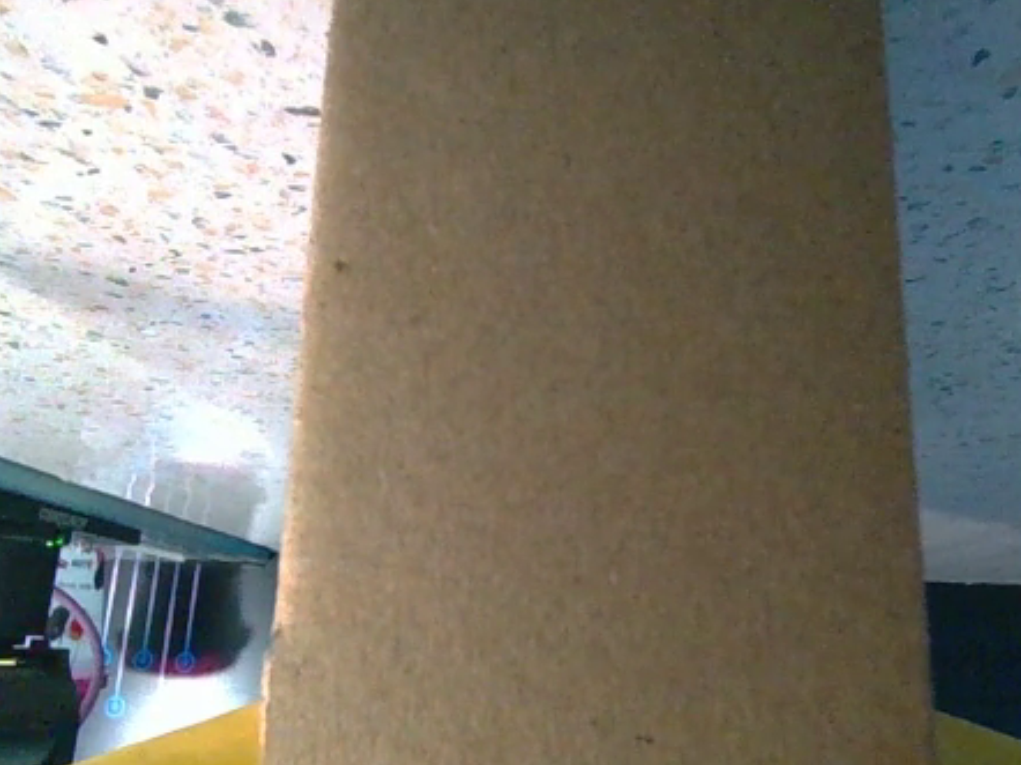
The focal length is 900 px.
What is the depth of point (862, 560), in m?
0.057
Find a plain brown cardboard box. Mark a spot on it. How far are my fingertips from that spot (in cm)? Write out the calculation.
Where the fingertips would meet: at (582, 715), depth ≈ 9.3 cm
Plain brown cardboard box: at (599, 676), depth ≈ 5.6 cm
Forward = object depth - fingertip depth = 5.6 - 9.3 = -3.7 cm
Right of the fingertips ≈ 0.1 cm
Down from the fingertips ≈ -1.6 cm
Distance = √(forward² + right² + down²) = √((-3.7)² + 0.1² + (-1.6)²) = 4.0 cm
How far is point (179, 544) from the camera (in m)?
0.648
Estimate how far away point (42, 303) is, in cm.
18.0
